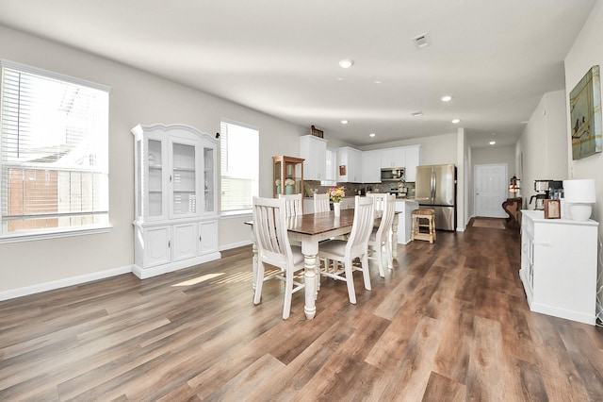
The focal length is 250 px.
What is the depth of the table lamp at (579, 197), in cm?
208.8
